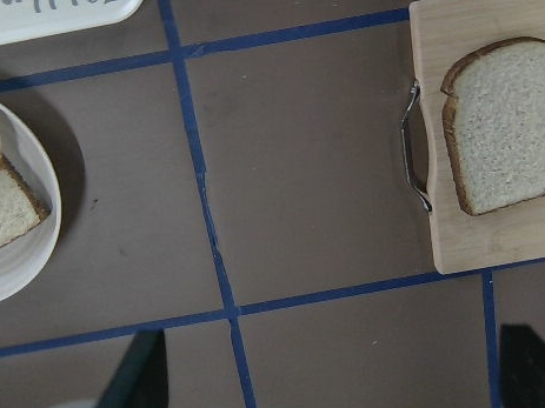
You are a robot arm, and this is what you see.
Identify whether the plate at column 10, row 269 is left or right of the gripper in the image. For alignment with the plate at column 10, row 269, the direction of travel is left.
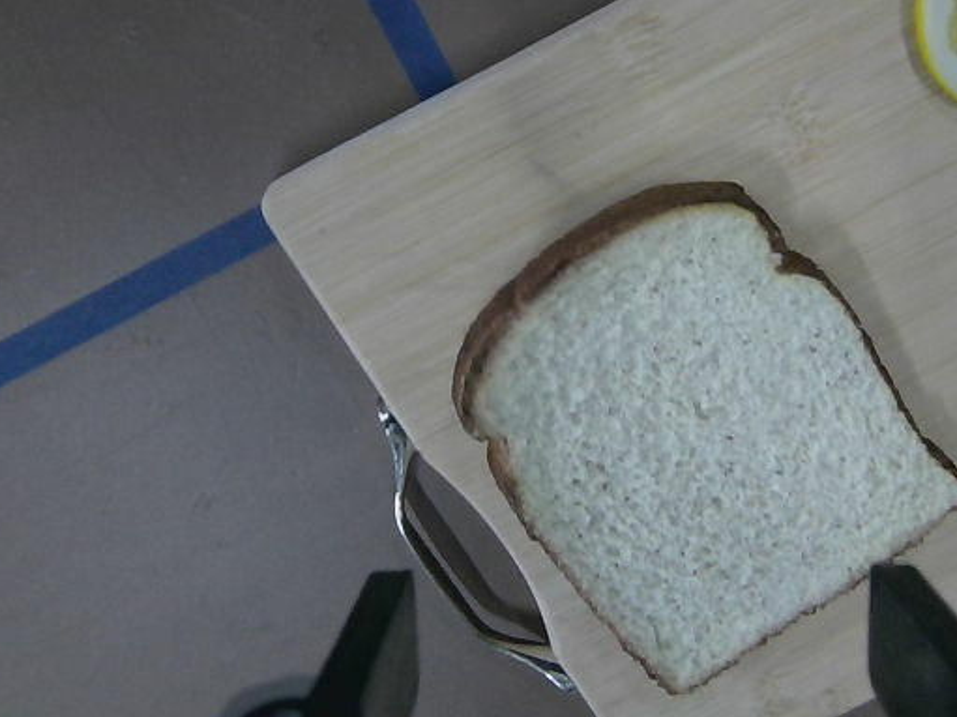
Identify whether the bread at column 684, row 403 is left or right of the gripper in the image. For alignment with the bread at column 684, row 403, the direction of travel is right.
